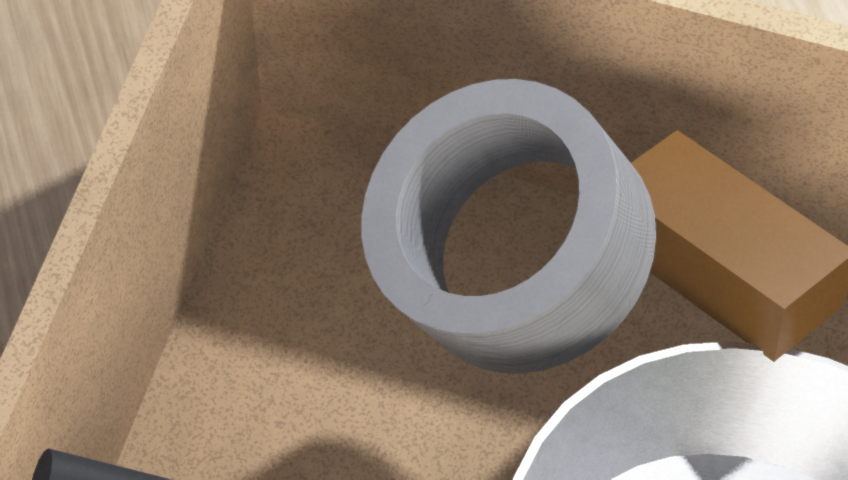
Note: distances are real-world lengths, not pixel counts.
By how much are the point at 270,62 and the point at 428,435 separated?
188 millimetres

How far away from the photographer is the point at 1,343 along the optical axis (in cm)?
107.3

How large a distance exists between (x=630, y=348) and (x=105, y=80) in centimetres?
28.7

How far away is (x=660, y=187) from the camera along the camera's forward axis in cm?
94.8

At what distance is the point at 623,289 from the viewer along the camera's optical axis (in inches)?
35.87

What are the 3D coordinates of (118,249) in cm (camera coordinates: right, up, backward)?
(-12.2, -0.4, -94.9)

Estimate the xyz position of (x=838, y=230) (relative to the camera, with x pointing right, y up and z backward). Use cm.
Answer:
(18.6, 0.4, -106.3)

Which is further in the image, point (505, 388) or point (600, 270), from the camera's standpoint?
point (505, 388)

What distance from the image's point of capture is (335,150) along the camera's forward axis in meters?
1.12

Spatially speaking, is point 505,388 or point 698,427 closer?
point 698,427

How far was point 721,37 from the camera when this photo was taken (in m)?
0.97

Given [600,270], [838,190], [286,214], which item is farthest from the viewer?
[286,214]

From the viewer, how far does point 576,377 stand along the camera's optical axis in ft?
3.48

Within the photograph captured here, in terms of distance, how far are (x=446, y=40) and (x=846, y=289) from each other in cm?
21.0

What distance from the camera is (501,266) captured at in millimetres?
1089

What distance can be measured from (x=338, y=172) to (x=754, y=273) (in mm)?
263

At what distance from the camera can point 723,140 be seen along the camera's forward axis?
3.379 ft

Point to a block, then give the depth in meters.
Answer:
[739,248], 0.925 meters
